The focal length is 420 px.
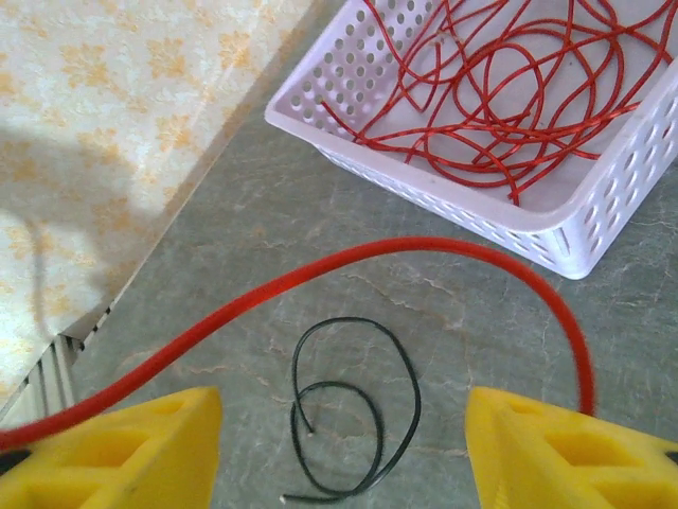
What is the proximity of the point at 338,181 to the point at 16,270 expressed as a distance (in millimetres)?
442

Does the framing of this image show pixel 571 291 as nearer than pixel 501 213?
No

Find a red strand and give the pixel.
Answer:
(403, 249)

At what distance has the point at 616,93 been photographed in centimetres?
24.8

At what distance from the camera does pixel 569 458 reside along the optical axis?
7.2cm

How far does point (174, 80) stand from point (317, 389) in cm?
46.0

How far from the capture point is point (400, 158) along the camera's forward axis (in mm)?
328

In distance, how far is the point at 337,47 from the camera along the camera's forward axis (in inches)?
13.27

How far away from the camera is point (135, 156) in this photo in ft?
1.80

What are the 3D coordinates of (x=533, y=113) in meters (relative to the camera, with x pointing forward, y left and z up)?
(0.273, -0.126, 0.091)

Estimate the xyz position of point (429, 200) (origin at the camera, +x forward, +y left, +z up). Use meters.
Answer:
(0.259, -0.054, 0.031)

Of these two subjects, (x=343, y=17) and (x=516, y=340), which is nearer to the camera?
(x=516, y=340)

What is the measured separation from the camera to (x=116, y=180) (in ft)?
1.79

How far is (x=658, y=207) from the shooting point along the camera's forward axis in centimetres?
21.2

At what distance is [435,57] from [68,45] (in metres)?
0.41

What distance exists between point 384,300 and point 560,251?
0.417ft

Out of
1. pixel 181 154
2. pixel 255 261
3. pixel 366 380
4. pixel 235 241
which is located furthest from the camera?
pixel 181 154

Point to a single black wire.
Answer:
[355,408]

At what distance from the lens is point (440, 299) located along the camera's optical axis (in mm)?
261
